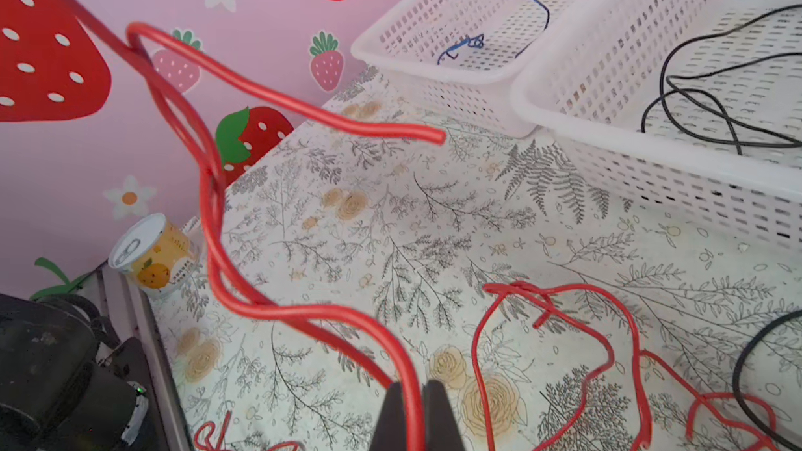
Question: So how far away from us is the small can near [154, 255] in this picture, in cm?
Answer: 49.7 centimetres

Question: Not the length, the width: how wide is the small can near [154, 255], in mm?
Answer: 87 millimetres

